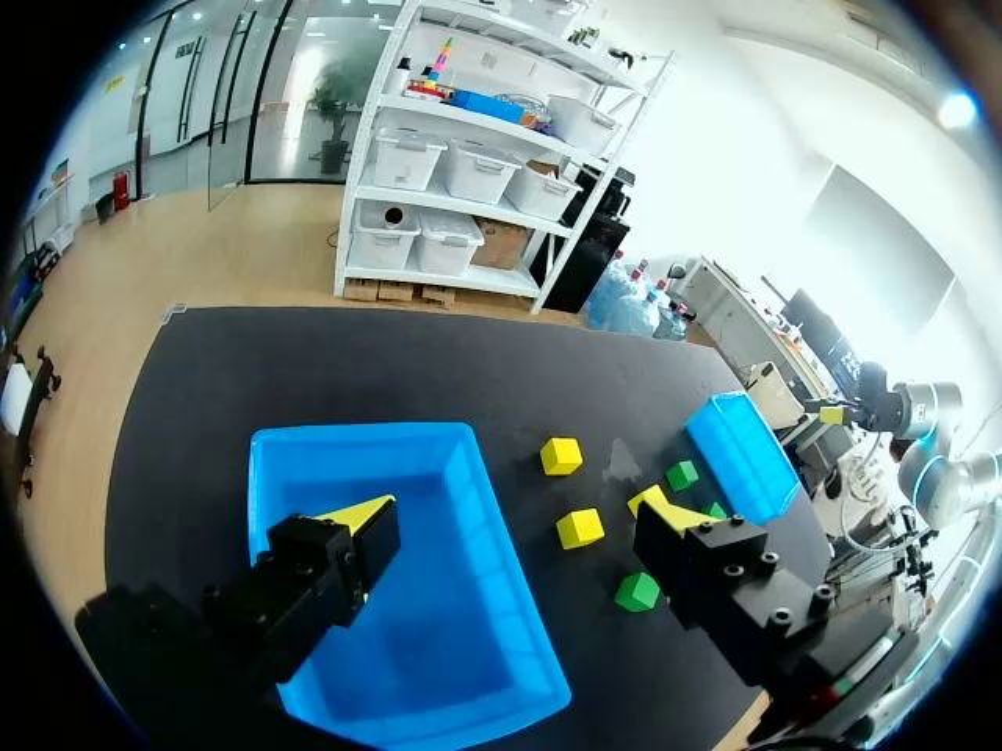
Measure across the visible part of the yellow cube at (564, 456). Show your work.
Real span ≈ 4.1 cm
Edges: (542, 456), (581, 456)
Span in pixels = 581 - 542 = 39 px
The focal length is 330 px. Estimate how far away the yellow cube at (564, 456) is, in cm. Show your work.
Distance = focal length × real span / span in pixels = 330 × 4.1 / 39 = 34.7 cm
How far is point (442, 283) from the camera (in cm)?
153.8
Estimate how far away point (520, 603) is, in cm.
18.6
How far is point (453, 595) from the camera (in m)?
0.22
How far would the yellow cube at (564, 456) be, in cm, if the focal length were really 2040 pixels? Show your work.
Distance = focal length × real span / span in pixels = 2040 × 4.1 / 39 = 214.5 cm
